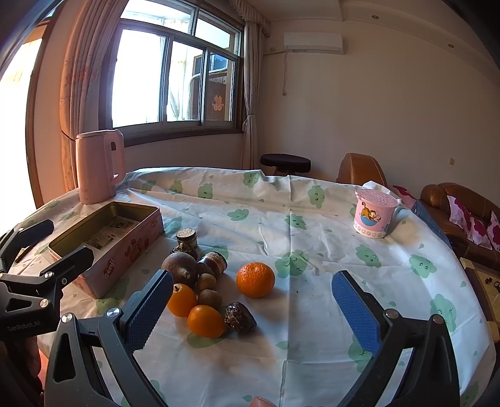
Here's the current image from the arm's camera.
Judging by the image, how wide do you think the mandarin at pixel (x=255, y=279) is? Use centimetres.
4.7 centimetres

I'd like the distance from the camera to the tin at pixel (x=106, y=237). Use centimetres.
29.6 centimetres

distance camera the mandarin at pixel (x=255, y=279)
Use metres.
0.210 metres

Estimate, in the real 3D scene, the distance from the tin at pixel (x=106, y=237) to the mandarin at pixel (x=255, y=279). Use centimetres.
30.4 centimetres

